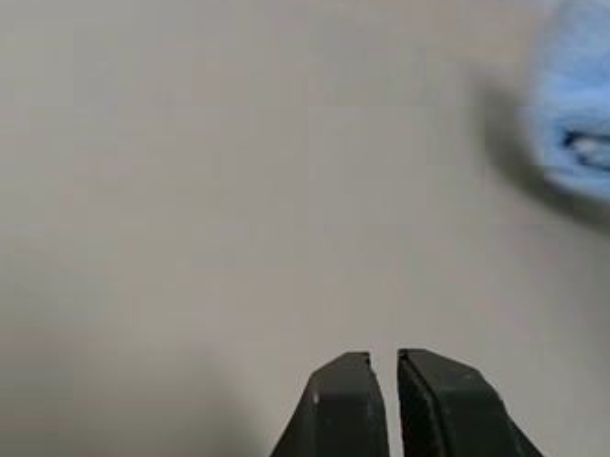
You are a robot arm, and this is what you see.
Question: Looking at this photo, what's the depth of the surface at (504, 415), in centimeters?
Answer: 7.3 cm

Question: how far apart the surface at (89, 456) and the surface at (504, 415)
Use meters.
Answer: 0.101 m

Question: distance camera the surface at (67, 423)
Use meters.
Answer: 0.149 m

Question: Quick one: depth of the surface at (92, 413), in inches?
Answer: 6.0 in

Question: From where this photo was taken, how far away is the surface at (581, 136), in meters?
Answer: 0.311 m

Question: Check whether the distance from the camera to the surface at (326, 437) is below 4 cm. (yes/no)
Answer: no

